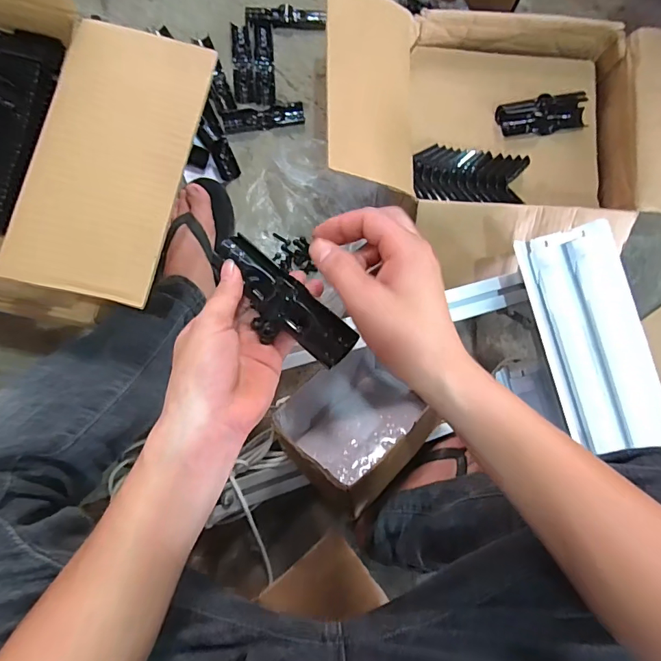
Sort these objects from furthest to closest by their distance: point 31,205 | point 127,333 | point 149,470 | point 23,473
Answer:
point 127,333 > point 31,205 > point 23,473 > point 149,470

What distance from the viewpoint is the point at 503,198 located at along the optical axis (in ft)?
2.001

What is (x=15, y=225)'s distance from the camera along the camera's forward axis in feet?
1.326

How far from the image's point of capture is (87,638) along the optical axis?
261 mm

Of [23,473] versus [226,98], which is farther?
[226,98]

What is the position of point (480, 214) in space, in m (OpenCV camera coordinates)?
(0.201, -0.157, 0.579)

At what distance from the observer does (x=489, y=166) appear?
619 mm

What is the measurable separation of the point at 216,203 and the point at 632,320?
56.8 centimetres

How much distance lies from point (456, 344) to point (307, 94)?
613 millimetres

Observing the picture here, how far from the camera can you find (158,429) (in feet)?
0.954

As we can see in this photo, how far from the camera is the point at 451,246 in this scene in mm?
604

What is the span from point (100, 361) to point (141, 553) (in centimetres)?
23.0

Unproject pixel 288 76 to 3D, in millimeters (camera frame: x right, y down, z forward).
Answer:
(-70, -421, 722)

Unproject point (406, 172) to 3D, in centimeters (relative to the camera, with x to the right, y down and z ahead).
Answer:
(10.1, -21.0, 57.4)

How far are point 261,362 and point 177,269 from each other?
0.324 metres

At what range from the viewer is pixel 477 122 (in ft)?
2.115

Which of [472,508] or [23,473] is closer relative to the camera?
[23,473]

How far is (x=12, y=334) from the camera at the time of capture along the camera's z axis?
2.292 ft

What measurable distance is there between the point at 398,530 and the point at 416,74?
0.630 m

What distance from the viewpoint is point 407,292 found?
26.7 cm

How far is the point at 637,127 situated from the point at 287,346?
61.0cm

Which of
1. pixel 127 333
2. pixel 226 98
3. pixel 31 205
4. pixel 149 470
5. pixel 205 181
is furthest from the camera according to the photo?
pixel 226 98

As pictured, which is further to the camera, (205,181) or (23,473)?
(205,181)
